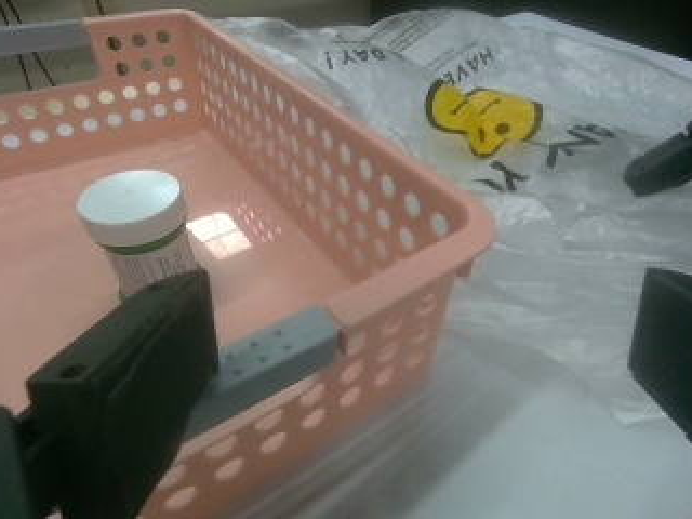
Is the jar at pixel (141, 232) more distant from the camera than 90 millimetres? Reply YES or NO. YES
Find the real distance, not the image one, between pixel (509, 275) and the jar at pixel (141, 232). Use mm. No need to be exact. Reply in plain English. Roughly 177 millimetres in a straight line.
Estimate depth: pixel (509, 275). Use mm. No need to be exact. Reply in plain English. About 245 millimetres from the camera.
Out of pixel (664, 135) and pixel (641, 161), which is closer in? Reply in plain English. Pixel (641, 161), by the look of it.
